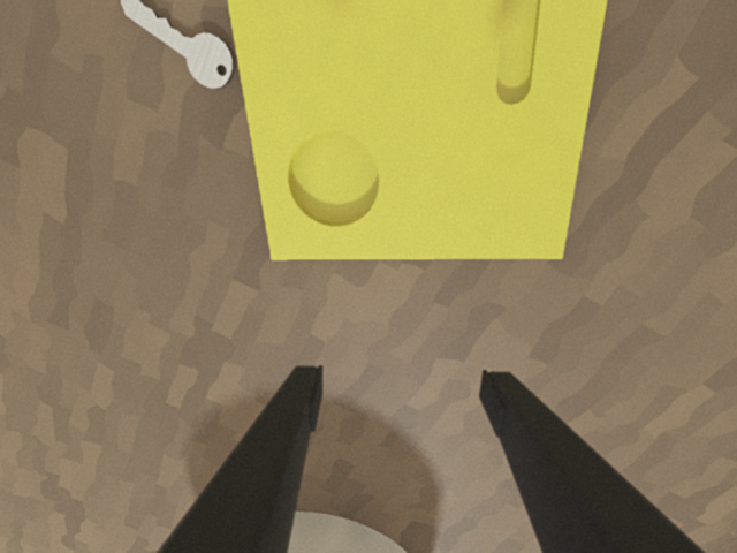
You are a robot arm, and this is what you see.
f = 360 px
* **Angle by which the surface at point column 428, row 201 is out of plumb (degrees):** 90
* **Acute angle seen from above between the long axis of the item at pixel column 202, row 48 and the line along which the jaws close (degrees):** 23
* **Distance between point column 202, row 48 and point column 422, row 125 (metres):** 0.09
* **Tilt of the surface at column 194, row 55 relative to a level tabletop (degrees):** 1
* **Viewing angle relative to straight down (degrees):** 25
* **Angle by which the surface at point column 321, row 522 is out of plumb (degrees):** 2
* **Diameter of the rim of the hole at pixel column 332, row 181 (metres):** 0.04
